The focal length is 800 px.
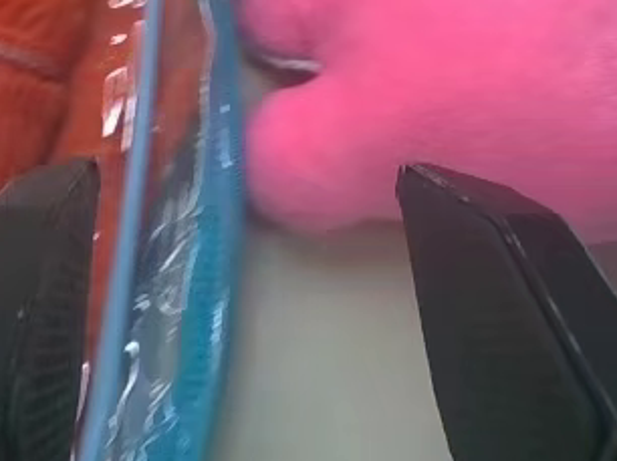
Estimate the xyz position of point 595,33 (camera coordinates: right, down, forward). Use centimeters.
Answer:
(5.2, -3.6, 14.8)

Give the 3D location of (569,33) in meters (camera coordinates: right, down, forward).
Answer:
(0.047, -0.036, 0.148)

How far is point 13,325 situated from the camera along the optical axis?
6.4 centimetres

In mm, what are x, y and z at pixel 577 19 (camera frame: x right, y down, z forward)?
(49, -39, 149)

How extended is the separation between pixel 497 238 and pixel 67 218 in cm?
4.2

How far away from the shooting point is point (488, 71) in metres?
0.15

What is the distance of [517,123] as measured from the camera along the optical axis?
0.15m

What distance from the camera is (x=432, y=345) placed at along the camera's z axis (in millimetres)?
95

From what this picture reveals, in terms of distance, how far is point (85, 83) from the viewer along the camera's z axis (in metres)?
0.17

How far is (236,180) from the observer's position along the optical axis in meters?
0.17

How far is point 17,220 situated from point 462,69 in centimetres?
10.0

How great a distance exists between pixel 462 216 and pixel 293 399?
0.282 feet

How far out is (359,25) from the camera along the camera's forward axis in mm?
171

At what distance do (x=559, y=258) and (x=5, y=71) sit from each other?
5.08 inches

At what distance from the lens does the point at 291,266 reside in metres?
0.17

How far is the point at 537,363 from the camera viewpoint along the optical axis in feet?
0.23
